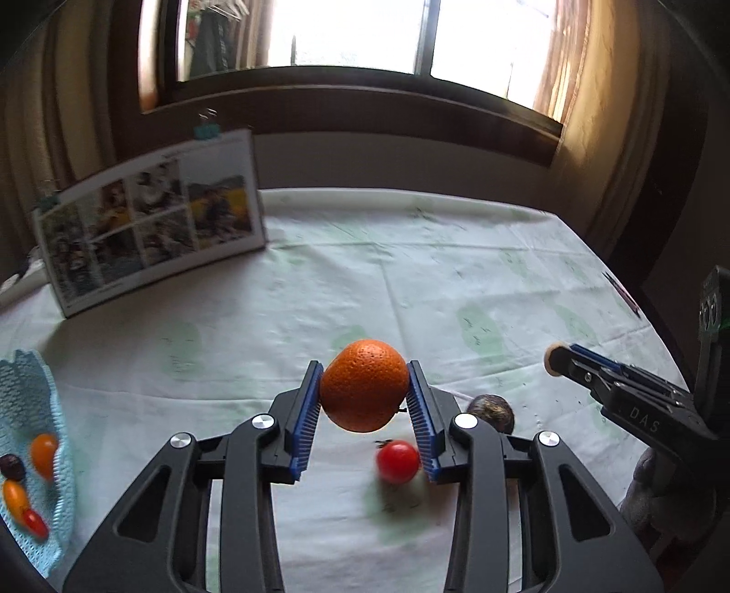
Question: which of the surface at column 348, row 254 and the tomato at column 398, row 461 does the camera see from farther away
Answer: the surface at column 348, row 254

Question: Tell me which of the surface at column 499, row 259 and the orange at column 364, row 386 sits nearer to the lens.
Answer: the orange at column 364, row 386

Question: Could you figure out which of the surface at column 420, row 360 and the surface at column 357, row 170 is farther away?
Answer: the surface at column 357, row 170

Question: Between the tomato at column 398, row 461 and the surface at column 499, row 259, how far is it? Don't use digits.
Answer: thirty centimetres

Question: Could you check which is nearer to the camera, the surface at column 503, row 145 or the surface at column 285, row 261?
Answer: the surface at column 285, row 261

